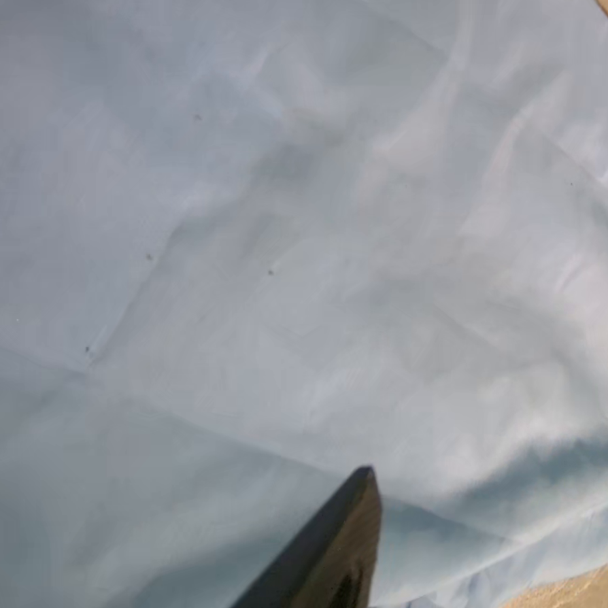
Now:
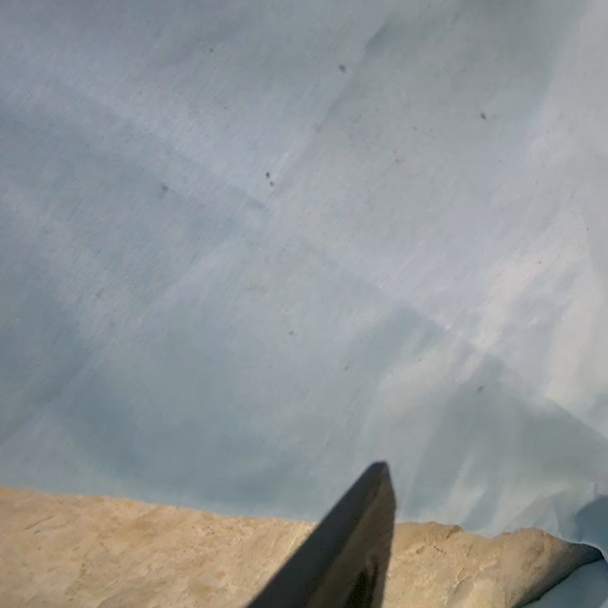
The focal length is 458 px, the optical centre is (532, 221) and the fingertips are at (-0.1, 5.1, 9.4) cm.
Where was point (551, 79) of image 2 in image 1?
[337, 232]
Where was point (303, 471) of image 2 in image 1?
out of view
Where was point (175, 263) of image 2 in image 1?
[1, 436]
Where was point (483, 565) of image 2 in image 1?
out of view
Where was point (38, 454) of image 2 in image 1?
out of view
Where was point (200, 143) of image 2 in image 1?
[22, 336]
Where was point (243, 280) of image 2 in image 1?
[68, 441]
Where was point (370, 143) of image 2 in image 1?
[176, 308]
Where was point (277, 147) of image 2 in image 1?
[94, 326]
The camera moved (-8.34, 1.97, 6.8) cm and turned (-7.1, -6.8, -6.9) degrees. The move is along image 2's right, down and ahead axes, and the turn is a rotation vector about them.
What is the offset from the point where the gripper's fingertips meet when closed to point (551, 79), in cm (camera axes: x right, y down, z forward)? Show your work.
Match in image 1: (337, 232)
Lens distortion: small
Without the rotation = (337, 232) rotated by (7.1, 6.8, 6.9) degrees = (401, 156)
Shift in x = 401 - 551 = -150 px
Pixels from centre = 401 - 532 = -131 px
Depth = (focal length * move right - pixels from centre * move ahead) / shift = (458 * (-8.34) - (-131) * 6.8) / (-150) = (-3819.72 - (-890.8)) / (-150) = -2928.92 / (-150) = 19.5 cm
Right of the camera ~ 0.8 cm
Down from the camera ~ -5.7 cm
Offset = (right, down, depth) - fingertips = (0.8, -5.7, 19.5) - (-0.1, 5.1, 9.4) = (0.9, -10.8, 10.1) cm
Would closing now pinch that exact spot? no
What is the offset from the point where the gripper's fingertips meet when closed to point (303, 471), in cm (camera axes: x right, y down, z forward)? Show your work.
Match in image 1: out of view, so can't triangulate
Depth by eye ~ 20.0 cm
Right of the camera ~ -10.0 cm
Down from the camera ~ 10.2 cm
Offset = (right, down, depth) - fingertips = (-10.0, 10.2, 20.0) - (-0.1, 5.1, 9.4) = (-9.9, 5.1, 10.6) cm
Would closing now pinch that exact spot? no
